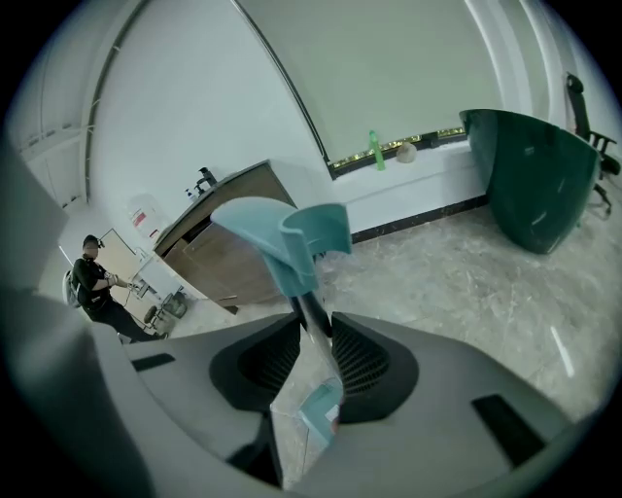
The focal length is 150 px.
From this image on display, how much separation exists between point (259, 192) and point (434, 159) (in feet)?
3.27

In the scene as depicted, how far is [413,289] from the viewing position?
0.64 m

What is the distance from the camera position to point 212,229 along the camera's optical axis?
0.49 metres

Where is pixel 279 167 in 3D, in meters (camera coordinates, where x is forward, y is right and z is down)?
(0.790, -0.196, -0.451)

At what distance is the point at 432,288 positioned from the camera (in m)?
0.58

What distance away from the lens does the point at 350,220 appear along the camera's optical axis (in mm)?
969

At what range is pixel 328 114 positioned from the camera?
713 millimetres

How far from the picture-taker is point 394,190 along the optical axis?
2.624ft

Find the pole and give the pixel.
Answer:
(314, 320)

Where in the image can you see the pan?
(320,409)

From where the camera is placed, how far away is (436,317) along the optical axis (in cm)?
48.5

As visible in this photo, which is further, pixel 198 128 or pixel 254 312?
pixel 254 312

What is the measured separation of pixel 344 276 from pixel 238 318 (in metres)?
0.87

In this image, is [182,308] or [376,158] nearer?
[376,158]

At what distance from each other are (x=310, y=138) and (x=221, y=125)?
0.54m

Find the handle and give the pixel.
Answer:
[291, 243]

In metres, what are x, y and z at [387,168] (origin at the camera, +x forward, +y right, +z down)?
(0.780, 0.452, -0.463)

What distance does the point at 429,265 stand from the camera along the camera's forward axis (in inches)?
26.83

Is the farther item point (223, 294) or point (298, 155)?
point (223, 294)

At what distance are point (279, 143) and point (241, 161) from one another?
0.27m
